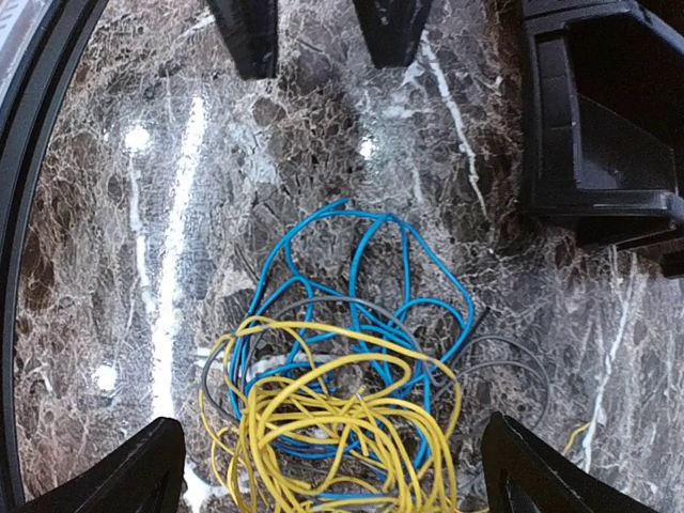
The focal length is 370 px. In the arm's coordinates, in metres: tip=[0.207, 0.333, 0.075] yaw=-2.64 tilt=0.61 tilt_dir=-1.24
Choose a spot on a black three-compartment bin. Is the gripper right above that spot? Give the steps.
Black three-compartment bin: pixel (604, 88)
Spot straight below the gripper: (319, 403)
Offset right in the picture ≈ 0.182 m
Offset up in the picture ≈ 0.172 m
Picture right, in the arm's axes = (cos(yaw), sin(yaw)) = (cos(-2.64), sin(-2.64)) = (-0.877, -0.481)
Picture up, in the arm's axes = (-sin(yaw), cos(yaw)) = (0.481, -0.877)
Move = offset right · picture right + offset up · picture up = 0.182 · (-0.877, -0.481) + 0.172 · (0.481, -0.877) = (-0.077, -0.238) m
Goal = tip + move = (0.207, 0.333) + (-0.077, -0.238) = (0.130, 0.095) m
Distance to move = √((-0.077)² + (-0.238)²) = 0.250 m
Lined up (within 0.02 m)? 0.250 ≥ 0.02, so no
